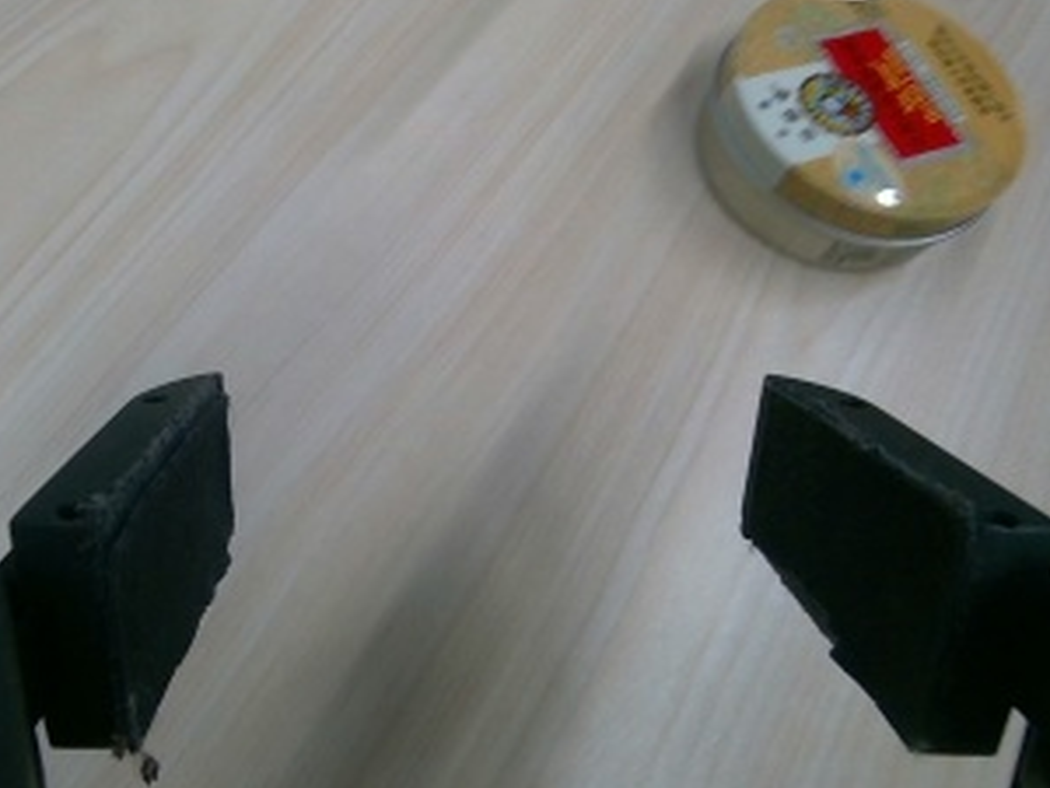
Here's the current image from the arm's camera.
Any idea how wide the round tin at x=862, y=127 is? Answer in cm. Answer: about 6.6 cm
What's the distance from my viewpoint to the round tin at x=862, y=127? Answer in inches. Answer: about 6.7 in
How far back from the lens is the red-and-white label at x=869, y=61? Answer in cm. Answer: about 17.9 cm
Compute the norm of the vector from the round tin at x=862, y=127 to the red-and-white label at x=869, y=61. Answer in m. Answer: about 0.021 m
